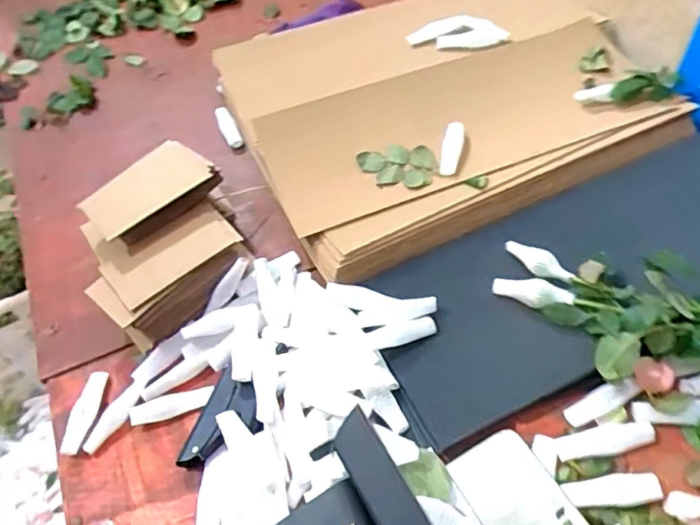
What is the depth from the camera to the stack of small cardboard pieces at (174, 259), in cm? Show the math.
Opposite edges: (88, 297), (225, 198)
True span across the view ≈ 20.6 cm
Span in the image = √((225 − 88)² + (297 − 198)²) = 169 px
Focal length ≈ 560 px
Depth = focal length × true span / span in the image = 560 × 20.6 / 169 = 68.3 cm
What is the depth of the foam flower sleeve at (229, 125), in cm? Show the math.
Opposite edges: (219, 107), (237, 149)
True span across the view ≈ 7.3 cm
Span in the image = √((237 − 219)² + (149 − 107)²) = 46 px
Depth = focal length × true span / span in the image = 560 × 7.3 / 46 = 88.9 cm
